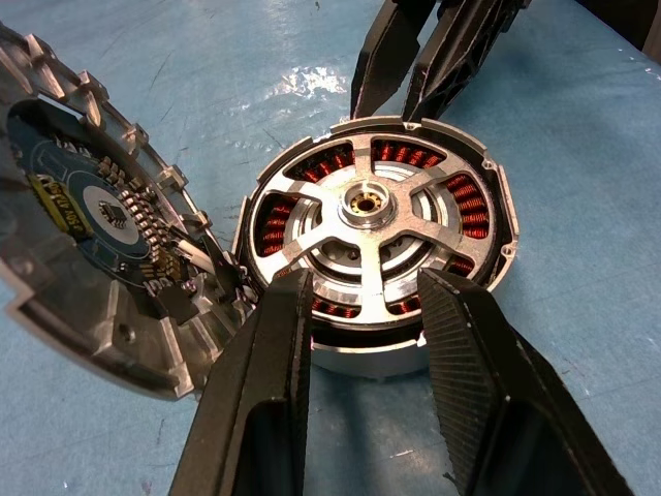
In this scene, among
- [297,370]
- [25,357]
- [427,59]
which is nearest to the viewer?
[297,370]

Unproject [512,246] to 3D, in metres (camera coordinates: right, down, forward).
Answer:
(0.056, -0.002, 0.126)

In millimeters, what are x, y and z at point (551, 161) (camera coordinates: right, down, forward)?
(91, -38, 168)

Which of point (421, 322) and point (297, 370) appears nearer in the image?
point (297, 370)

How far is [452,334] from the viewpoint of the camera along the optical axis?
0.268 feet

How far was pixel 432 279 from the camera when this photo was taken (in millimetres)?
107

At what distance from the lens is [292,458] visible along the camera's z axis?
0.222 ft

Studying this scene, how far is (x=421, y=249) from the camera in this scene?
12.3 centimetres

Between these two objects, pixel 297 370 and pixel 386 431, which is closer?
pixel 297 370

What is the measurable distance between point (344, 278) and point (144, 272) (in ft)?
0.202

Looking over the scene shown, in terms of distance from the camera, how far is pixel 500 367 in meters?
0.066

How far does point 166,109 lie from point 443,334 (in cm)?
23.1

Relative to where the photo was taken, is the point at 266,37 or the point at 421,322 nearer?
the point at 421,322

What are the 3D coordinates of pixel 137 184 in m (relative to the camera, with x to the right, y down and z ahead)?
(-0.059, -0.020, 0.122)

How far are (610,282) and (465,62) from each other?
95mm

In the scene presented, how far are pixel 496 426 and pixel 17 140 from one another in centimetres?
10.8

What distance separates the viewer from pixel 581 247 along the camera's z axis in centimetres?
14.5

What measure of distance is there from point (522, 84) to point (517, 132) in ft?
0.112

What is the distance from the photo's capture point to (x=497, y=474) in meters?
0.068

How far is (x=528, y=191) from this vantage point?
162 millimetres

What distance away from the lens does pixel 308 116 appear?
0.218 meters

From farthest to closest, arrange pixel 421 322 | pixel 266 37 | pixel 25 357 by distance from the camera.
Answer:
1. pixel 266 37
2. pixel 25 357
3. pixel 421 322

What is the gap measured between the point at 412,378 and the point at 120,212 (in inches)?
3.95
